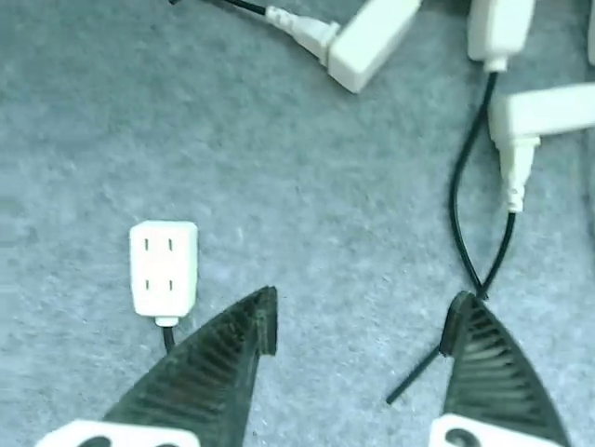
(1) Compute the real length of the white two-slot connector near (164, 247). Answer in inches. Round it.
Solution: 2 in
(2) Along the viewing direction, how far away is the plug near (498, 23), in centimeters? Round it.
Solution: 19 cm
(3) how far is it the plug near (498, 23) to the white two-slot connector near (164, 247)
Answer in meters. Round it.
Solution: 0.19 m
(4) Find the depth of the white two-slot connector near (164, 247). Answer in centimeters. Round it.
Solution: 21 cm
